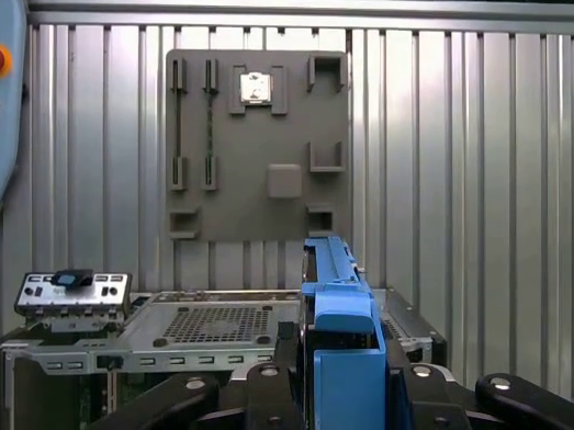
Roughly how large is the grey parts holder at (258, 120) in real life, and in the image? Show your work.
Real size: about 21.6 cm
Edge pixels: (257, 51), (257, 240)
Size in pixels = 240 - 51 = 189 px
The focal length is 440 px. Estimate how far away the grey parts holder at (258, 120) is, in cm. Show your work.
Distance from the camera = focal length * real size / size in pixels = 440 * 21.6 / 189 = 50.3 cm
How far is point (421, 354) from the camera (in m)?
0.342
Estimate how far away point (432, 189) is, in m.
0.517
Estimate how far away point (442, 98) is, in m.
0.519
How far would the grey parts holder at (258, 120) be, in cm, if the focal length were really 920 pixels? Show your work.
Distance from the camera = focal length * real size / size in pixels = 920 * 21.6 / 189 = 105.1 cm
